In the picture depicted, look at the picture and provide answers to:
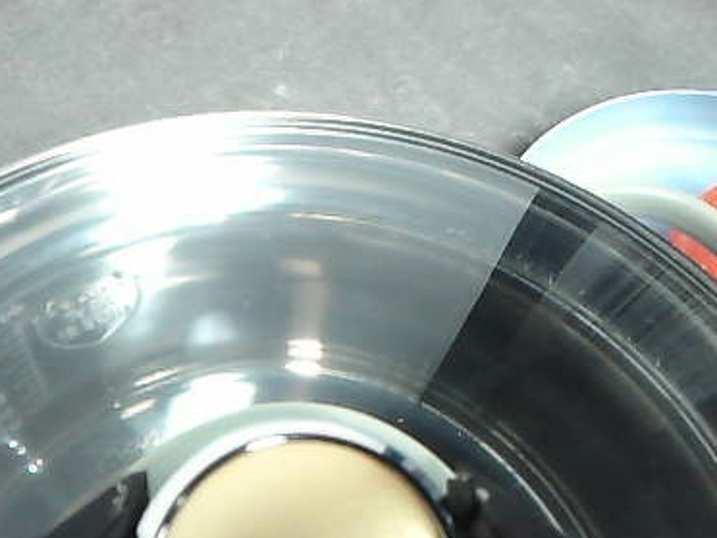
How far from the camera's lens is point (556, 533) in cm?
10.8

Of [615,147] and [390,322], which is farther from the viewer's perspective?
[615,147]

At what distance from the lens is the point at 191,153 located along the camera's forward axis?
21.1 centimetres

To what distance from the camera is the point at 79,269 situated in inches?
8.16

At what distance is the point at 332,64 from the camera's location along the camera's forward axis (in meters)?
0.413

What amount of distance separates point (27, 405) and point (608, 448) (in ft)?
0.454

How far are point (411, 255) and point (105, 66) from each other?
0.236m

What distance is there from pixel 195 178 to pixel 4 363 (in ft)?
0.209

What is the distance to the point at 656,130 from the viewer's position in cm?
40.1

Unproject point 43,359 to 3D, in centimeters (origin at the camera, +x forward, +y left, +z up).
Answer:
(20.8, 7.7, -2.2)

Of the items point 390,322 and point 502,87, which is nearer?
point 390,322

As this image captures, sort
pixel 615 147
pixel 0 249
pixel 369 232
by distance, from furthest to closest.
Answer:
pixel 615 147 > pixel 369 232 > pixel 0 249

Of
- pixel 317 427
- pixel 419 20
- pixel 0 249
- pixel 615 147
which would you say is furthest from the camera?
pixel 419 20

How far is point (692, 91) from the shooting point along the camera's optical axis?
395mm

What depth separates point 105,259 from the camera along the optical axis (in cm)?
20.9

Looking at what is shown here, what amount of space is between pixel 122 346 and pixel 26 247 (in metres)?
0.035

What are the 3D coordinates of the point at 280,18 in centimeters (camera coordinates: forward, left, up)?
(42.3, 3.7, 11.9)

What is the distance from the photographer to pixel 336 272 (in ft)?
0.728

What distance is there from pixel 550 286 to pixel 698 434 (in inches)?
1.81

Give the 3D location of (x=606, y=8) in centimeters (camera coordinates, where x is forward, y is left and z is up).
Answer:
(44.9, -12.1, 12.7)

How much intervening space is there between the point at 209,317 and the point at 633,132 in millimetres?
247

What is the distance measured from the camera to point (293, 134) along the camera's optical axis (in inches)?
8.52

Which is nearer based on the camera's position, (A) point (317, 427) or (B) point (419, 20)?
(A) point (317, 427)
